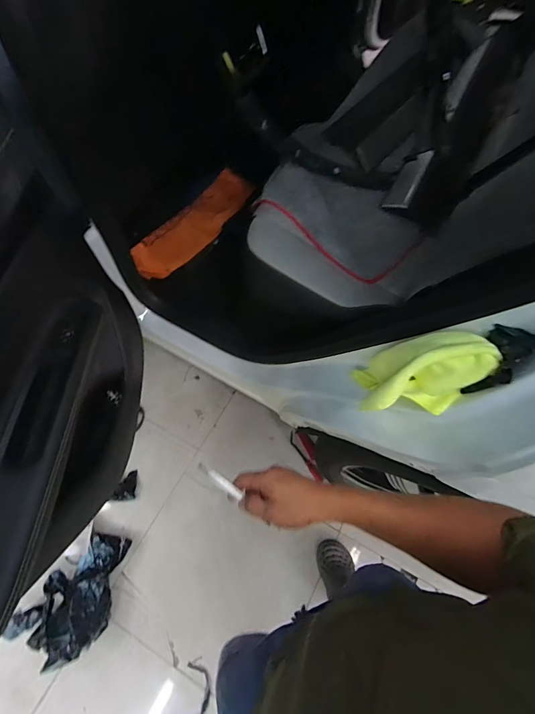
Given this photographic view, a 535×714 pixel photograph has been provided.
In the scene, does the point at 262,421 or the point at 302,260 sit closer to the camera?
the point at 302,260

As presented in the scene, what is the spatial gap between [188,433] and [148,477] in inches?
8.75

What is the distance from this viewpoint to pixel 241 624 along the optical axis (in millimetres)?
1248

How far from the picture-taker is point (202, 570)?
4.384 ft

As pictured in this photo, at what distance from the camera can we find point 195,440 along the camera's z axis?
153.6 centimetres

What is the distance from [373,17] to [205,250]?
5.267ft

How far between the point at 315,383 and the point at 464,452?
406 mm

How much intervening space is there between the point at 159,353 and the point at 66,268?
92.7 centimetres

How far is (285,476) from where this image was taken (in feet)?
1.558

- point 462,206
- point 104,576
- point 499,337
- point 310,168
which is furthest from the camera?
point 104,576

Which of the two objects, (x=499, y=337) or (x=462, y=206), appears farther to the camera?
(x=462, y=206)

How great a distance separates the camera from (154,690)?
1205 mm

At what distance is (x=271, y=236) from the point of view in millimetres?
965

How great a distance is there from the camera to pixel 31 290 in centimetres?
59.9

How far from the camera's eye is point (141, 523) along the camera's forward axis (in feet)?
4.526

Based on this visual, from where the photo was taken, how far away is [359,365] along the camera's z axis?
2.576 feet

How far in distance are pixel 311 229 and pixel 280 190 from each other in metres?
0.145

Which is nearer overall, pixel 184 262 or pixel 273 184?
pixel 273 184

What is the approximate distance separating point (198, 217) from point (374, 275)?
0.770 meters

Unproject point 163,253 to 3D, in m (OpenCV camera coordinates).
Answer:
(-0.375, -0.370, 1.351)

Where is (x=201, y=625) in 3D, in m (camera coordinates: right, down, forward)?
(-0.224, 0.910, 1.273)

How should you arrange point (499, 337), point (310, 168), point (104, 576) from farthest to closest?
point (104, 576), point (310, 168), point (499, 337)

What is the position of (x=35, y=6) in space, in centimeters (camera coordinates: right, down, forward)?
(-37.5, -56.5, 60.6)
